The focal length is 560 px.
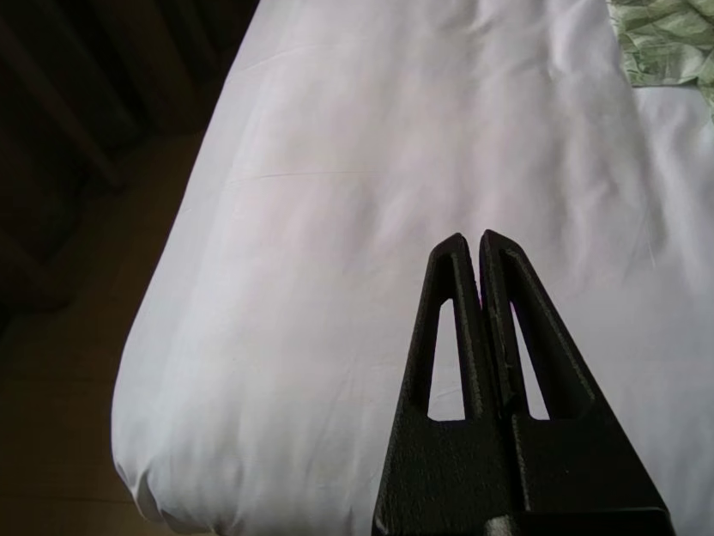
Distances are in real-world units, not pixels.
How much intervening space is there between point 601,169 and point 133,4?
49.14 inches

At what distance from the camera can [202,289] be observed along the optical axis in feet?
1.048

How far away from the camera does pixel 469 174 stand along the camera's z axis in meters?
0.371

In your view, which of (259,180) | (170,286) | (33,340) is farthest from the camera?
(33,340)

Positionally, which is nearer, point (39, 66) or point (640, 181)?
point (640, 181)

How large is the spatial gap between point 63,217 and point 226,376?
108.0cm

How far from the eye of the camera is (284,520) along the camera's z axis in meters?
0.269

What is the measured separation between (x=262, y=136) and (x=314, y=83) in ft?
0.238

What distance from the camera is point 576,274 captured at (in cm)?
31.5

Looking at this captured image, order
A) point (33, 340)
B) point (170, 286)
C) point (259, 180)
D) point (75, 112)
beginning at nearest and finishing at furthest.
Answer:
point (170, 286)
point (259, 180)
point (33, 340)
point (75, 112)

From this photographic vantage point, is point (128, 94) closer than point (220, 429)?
No

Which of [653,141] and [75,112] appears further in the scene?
[75,112]

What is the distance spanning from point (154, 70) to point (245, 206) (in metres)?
1.206

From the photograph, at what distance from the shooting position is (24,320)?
45.85 inches

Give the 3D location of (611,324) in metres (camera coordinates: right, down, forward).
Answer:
(0.140, 0.031, 0.292)

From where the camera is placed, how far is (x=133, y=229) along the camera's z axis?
128.8cm

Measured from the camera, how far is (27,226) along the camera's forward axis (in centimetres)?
112.3

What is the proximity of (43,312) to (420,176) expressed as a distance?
101.3 centimetres

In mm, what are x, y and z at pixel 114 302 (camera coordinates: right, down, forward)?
(-473, 70, 1163)

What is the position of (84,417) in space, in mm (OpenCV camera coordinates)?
(-463, 258, 1011)

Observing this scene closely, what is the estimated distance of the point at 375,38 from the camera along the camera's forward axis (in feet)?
1.589

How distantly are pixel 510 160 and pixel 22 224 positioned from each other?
40.55 inches

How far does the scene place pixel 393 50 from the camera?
18.60 inches
